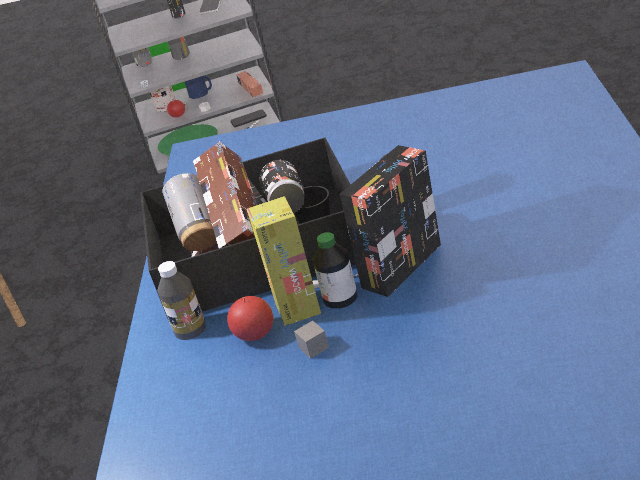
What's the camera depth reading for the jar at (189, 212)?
1.66 meters
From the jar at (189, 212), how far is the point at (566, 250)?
0.69 meters
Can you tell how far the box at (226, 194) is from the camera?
1.66 meters
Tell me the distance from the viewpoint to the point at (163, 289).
1.55 meters
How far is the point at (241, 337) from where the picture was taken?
1.53 meters
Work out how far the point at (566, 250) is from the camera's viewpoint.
1.58 meters
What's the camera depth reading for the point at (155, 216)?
1.87 meters
